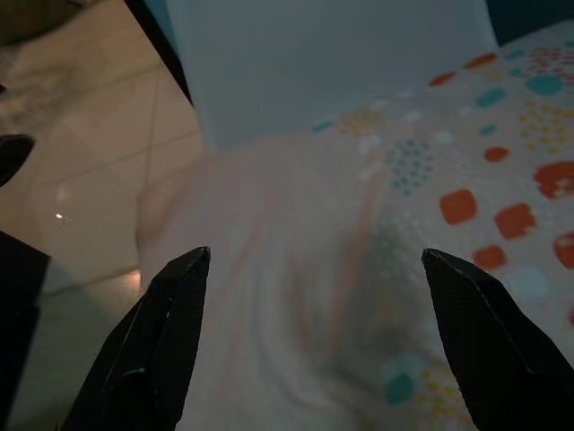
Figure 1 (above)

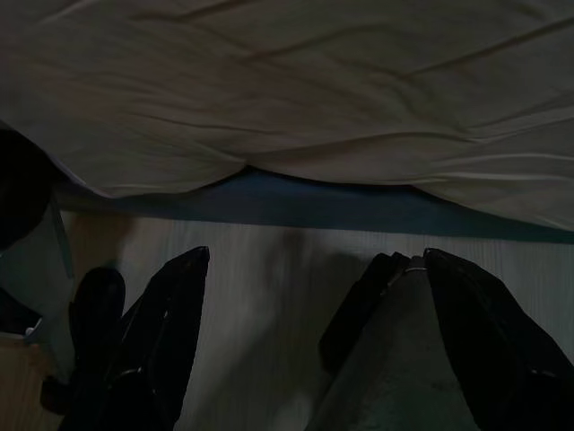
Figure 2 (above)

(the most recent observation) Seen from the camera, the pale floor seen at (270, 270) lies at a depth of 51.8 centimeters.
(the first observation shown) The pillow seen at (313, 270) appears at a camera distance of 31.5 centimeters.
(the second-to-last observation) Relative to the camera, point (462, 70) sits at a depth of 41.7 centimeters.
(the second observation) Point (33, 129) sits 19.1 centimeters from the camera.
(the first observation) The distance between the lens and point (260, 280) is 32.4 centimeters.
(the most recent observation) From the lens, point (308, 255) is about 51.8 centimeters away.
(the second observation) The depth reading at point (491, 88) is 13.9 centimeters.
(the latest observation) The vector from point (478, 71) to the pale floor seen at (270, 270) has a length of 42.2 centimeters.
